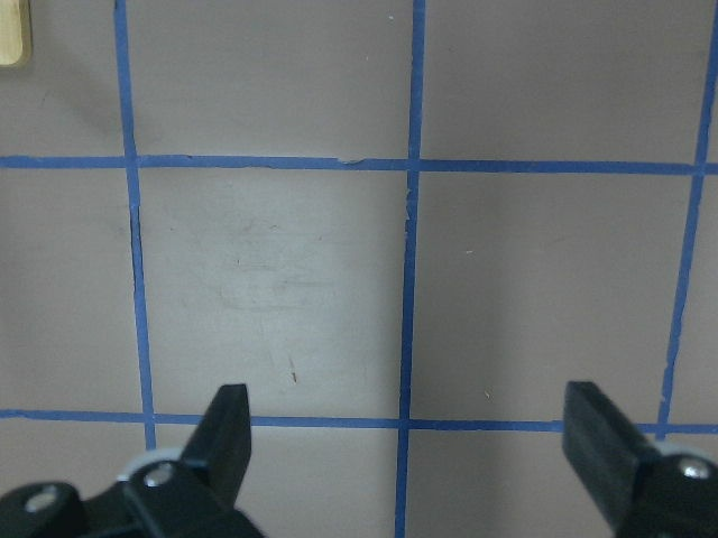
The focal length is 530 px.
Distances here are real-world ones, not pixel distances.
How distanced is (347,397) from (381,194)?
0.615 ft

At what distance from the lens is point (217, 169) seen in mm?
440

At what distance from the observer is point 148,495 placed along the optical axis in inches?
3.65

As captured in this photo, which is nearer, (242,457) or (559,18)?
(242,457)

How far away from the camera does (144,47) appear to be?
0.421 metres

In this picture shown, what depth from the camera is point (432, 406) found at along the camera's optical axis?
0.482 meters

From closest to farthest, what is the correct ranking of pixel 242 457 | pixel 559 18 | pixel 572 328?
pixel 242 457 → pixel 559 18 → pixel 572 328

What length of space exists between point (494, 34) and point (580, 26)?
0.068 meters

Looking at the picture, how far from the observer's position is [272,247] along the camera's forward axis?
17.85 inches

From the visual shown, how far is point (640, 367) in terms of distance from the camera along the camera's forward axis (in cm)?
47.3

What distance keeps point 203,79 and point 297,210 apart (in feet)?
0.425

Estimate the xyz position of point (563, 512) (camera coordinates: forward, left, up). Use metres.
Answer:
(0.504, -0.188, -0.237)

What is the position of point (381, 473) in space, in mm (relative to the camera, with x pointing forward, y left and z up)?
(497, -13, -196)

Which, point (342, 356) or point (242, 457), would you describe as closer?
point (242, 457)

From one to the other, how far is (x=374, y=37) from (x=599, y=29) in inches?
7.04

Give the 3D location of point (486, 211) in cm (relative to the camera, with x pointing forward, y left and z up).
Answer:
(44.5, -10.0, 4.7)

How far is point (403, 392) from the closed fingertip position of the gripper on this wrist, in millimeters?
330

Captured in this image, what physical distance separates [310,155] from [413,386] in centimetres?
22.5

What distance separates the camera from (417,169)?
439 mm

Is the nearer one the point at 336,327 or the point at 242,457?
the point at 242,457

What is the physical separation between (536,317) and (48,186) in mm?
436

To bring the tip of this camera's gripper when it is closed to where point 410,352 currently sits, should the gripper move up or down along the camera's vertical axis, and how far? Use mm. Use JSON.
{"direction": "down", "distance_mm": 38}

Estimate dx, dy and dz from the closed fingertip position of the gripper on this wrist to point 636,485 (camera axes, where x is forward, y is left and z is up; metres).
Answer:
(-0.053, -0.043, -0.006)

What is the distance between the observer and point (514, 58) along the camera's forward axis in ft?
1.377

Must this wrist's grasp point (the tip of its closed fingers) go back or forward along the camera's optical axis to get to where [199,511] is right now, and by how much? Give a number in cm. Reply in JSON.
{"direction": "back", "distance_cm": 7.5}

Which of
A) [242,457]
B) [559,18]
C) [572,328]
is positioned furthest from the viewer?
[572,328]

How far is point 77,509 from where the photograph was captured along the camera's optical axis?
0.095 metres
